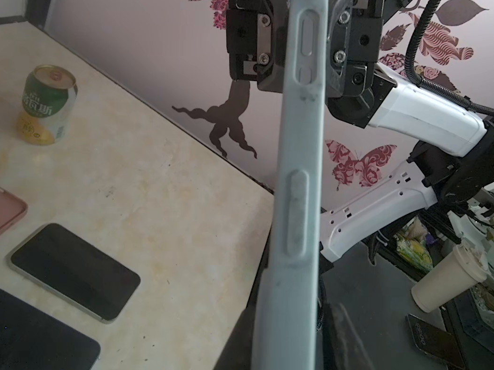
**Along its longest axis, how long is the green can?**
12.2 centimetres.

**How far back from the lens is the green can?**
47.5 centimetres.

